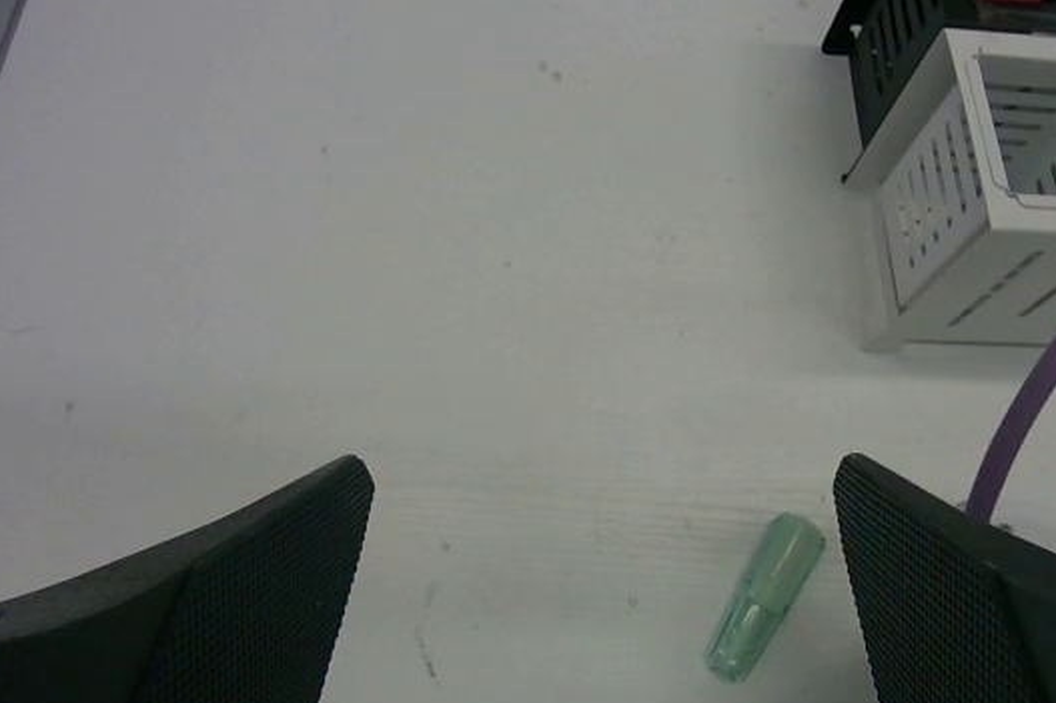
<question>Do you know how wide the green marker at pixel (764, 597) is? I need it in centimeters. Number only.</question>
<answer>2.7</answer>
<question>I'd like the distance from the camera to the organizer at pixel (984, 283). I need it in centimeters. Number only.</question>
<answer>36.0</answer>
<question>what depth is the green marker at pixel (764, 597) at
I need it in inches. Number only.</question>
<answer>14.5</answer>
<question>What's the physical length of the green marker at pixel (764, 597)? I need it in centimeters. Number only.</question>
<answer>8.5</answer>
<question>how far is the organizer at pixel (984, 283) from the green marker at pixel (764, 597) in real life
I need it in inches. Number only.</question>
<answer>7.1</answer>
